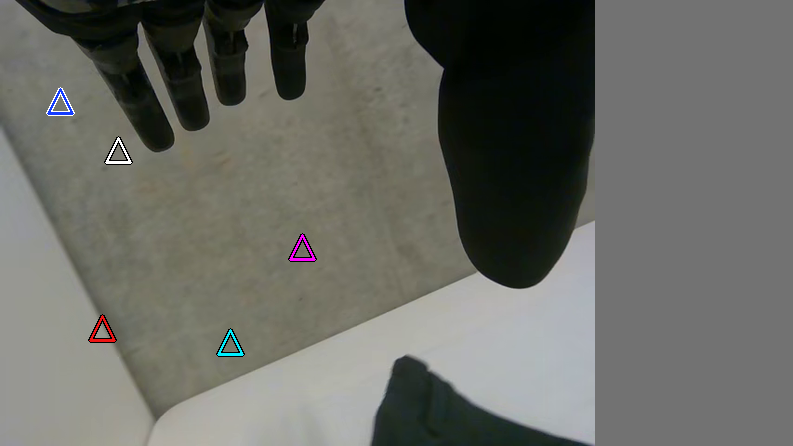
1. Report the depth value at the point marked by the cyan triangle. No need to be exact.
~72 cm
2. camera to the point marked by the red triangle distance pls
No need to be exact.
~67 cm
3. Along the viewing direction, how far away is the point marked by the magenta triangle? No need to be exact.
~72 cm
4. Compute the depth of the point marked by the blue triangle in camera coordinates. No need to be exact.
~62 cm
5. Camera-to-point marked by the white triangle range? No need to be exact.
~65 cm
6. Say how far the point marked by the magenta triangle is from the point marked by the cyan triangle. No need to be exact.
~24 cm
